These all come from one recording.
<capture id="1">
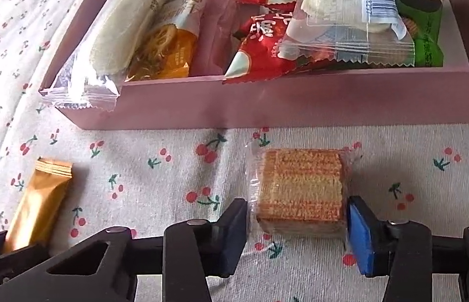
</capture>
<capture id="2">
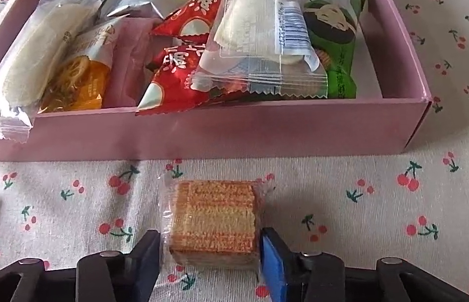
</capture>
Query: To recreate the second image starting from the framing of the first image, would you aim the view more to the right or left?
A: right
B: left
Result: A
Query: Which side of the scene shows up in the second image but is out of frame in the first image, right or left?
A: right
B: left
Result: A
